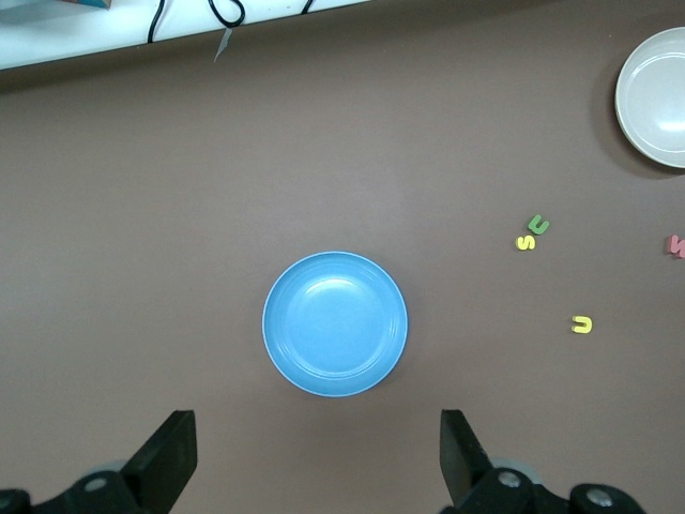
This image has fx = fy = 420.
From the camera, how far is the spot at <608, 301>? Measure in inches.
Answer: The camera is 23.0 in from the spot at <608, 301>.
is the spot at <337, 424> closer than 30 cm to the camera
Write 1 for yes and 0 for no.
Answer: 0
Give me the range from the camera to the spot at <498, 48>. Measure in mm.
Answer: The camera is 599 mm from the spot at <498, 48>.
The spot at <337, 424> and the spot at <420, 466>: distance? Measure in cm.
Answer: Around 13.0 cm, point to point.
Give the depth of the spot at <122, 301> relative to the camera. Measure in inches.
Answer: Roughly 23.3 in from the viewpoint.
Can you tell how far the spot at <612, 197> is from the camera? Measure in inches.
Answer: Looks like 23.3 in.
